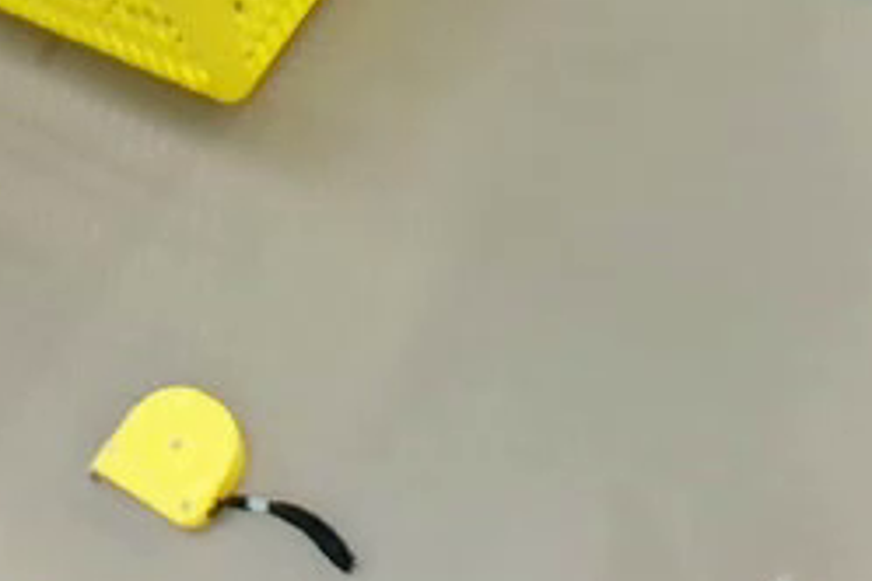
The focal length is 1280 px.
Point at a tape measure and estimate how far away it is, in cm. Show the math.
Location: (176, 449)
Edges: (124, 418), (347, 555)
Apparent size = √((347 - 124)² + (555 - 418)²) = 262 px
Physical size ≈ 12.1 cm
Depth = focal length × physical size / apparent size = 1280 × 12.1 / 262 = 59.1 cm
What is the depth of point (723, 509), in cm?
54.8
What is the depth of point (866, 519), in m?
0.537
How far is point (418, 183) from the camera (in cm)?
64.3
